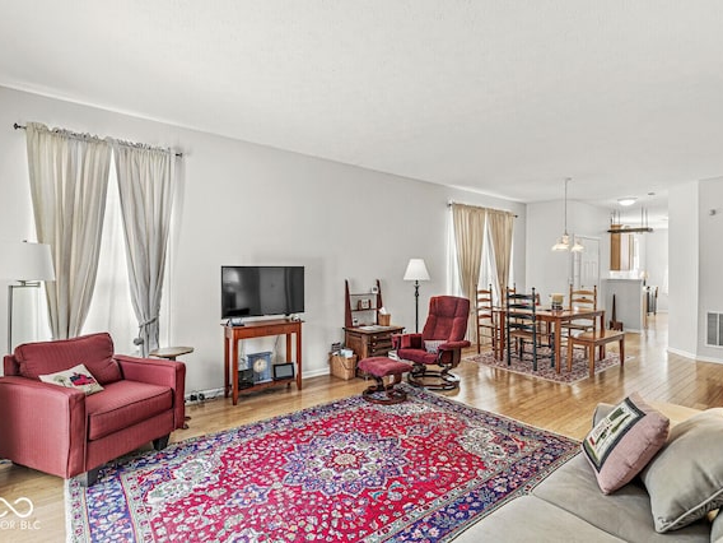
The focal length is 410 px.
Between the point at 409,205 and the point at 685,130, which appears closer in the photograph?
the point at 685,130

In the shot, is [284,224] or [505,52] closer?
[505,52]

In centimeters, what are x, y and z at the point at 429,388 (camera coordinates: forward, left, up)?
(461, -76, -130)

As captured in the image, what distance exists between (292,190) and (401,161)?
1.46 metres

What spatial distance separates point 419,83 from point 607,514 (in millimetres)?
2817

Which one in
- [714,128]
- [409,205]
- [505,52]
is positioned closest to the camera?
[505,52]

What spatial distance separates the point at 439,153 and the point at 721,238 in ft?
14.4

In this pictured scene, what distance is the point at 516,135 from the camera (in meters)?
4.22

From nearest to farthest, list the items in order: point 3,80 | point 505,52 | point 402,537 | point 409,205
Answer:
point 402,537
point 505,52
point 3,80
point 409,205

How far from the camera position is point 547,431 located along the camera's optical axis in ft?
11.1

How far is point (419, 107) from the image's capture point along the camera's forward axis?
3538mm

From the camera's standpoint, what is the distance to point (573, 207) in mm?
7956

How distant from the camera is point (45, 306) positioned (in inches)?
137

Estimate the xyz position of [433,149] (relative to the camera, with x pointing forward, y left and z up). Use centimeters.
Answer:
(479, -84, 141)

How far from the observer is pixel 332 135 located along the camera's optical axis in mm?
4326

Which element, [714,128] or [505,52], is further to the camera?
[714,128]

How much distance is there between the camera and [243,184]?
4.60 m

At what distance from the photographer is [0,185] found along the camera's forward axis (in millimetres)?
3311

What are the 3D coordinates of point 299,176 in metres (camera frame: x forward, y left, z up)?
(5.06, 0.75, 1.15)

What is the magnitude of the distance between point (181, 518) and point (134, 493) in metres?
0.45

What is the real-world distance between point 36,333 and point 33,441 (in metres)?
1.18

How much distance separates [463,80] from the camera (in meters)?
3.01

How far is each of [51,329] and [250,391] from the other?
5.99 ft
